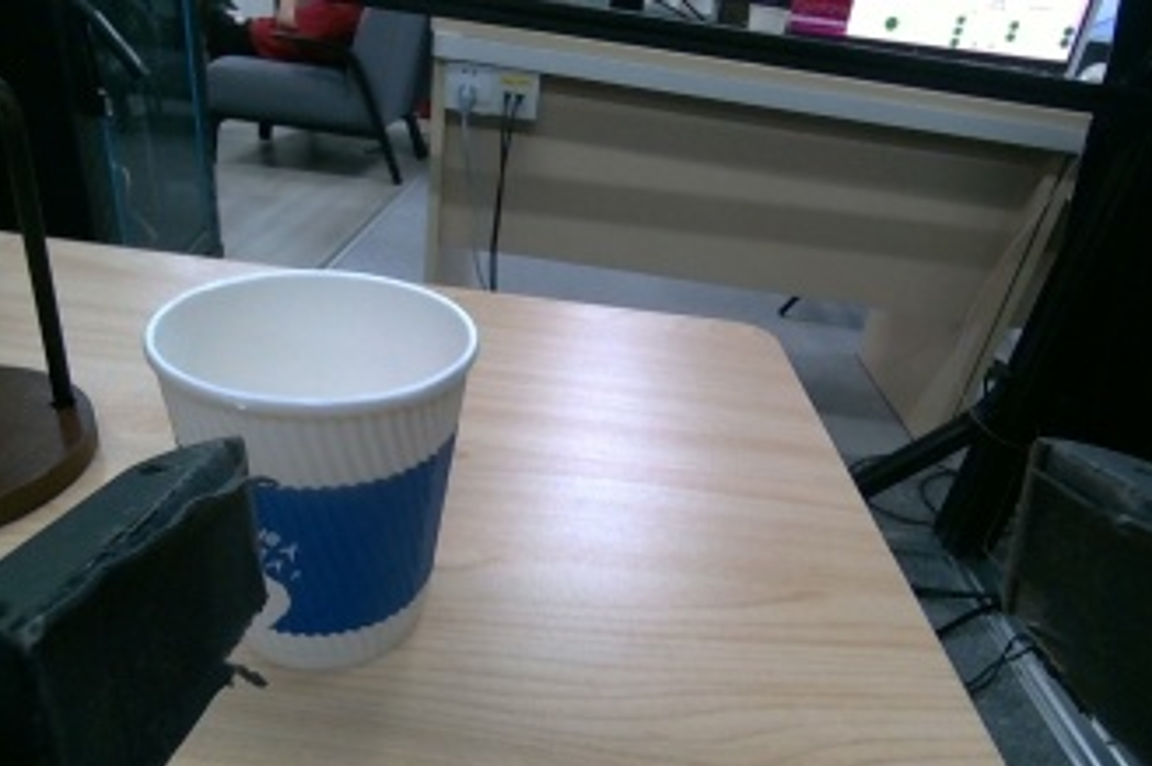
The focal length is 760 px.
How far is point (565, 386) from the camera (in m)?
0.379
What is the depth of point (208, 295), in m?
0.199
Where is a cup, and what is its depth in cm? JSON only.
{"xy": [309, 362], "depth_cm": 22.4}
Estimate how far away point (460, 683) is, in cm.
21.4
